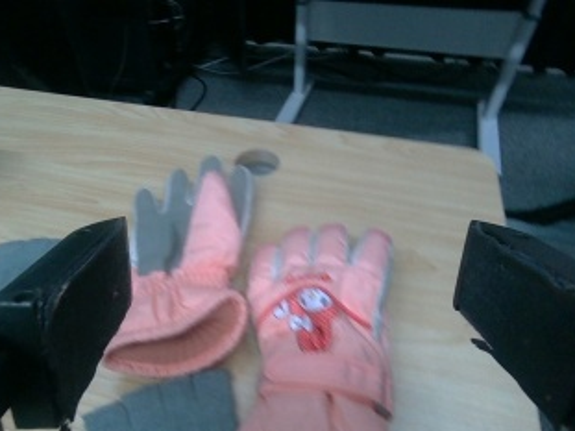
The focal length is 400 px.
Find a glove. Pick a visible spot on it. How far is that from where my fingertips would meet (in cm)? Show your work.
Where the fingertips would meet: at (284, 245), depth ≈ 11.2 cm
Glove: at (317, 285), depth ≈ 26.7 cm
Forward = object depth - fingertip depth = 26.7 - 11.2 = 15.5 cm
Right of the fingertips ≈ 3.4 cm
Down from the fingertips ≈ 3.6 cm
Distance = √(forward² + right² + down²) = √(15.5² + 3.4² + 3.6²) = 16.3 cm
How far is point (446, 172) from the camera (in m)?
0.422
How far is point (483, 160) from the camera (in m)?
0.435
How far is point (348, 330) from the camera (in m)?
0.241
